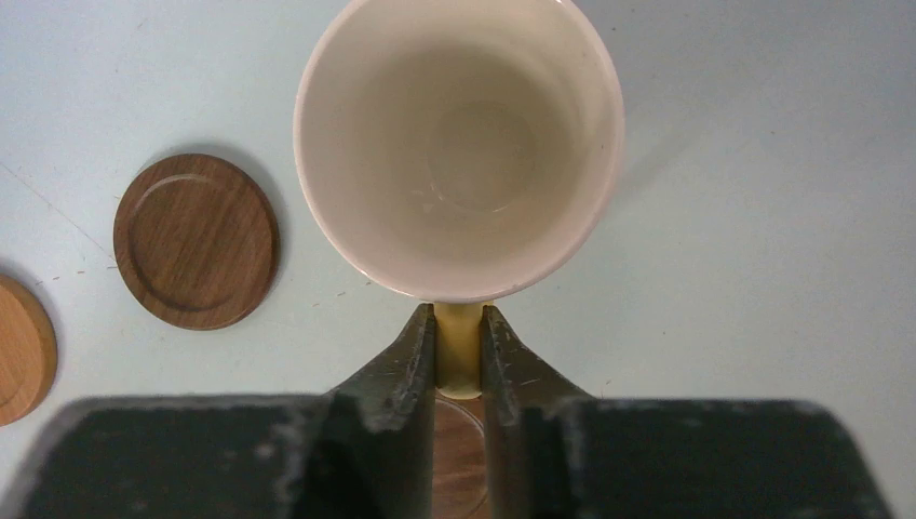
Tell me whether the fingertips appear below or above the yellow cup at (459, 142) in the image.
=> In the image, the fingertips are below the yellow cup at (459, 142).
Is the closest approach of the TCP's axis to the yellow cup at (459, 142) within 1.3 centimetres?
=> No
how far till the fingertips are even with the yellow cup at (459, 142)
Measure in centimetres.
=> It's 5.1 centimetres.
